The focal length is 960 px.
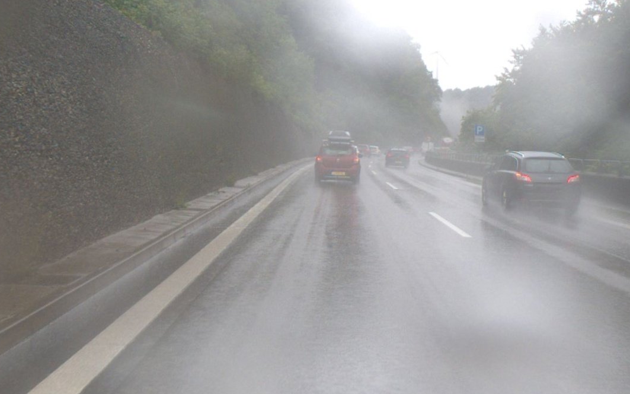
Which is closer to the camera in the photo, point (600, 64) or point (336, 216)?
point (336, 216)

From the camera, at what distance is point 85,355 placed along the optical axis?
709cm

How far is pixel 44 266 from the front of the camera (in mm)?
9995

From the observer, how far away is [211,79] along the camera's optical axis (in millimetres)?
32378

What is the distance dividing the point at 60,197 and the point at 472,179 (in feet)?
124

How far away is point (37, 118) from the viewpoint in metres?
11.5

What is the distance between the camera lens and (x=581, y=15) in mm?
74304

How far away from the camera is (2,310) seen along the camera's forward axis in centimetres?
798

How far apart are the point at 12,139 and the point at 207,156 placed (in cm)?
1546

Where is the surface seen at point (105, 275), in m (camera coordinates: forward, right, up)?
(10.12, -2.16, -0.77)

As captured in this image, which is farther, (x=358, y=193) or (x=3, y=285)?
(x=358, y=193)

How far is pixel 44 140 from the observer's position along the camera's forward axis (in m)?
11.5

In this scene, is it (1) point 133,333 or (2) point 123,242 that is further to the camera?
(2) point 123,242

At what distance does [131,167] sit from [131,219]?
1490 mm

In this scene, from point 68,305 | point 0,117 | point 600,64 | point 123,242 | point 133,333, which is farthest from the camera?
point 600,64

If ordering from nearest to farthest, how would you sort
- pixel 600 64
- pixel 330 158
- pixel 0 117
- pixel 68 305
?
pixel 68 305 < pixel 0 117 < pixel 330 158 < pixel 600 64

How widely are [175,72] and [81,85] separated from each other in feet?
34.0

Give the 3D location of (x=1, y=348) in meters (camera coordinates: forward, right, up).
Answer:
(6.82, -2.16, -0.99)

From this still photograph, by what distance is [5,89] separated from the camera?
10776 mm

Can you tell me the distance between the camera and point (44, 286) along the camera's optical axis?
30.5 ft

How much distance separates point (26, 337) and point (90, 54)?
873 centimetres

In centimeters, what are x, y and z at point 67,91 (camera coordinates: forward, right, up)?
(1338, -342, 139)

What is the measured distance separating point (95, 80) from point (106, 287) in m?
6.22
